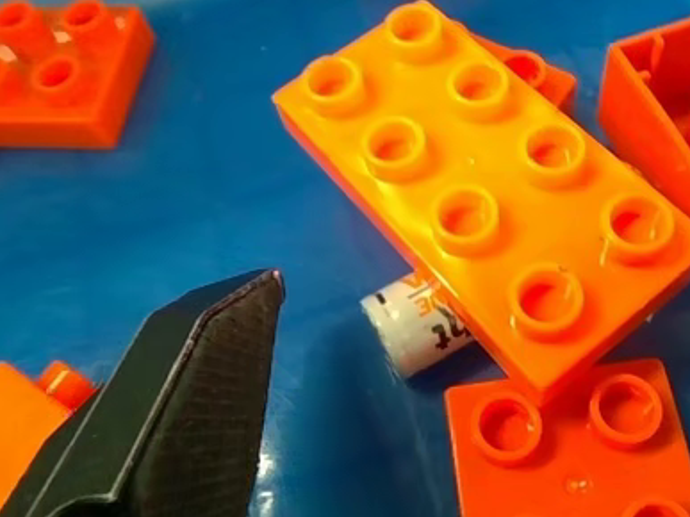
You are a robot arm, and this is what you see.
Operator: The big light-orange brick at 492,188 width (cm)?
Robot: 3.3 cm
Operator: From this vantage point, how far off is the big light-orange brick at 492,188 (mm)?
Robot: 100 mm
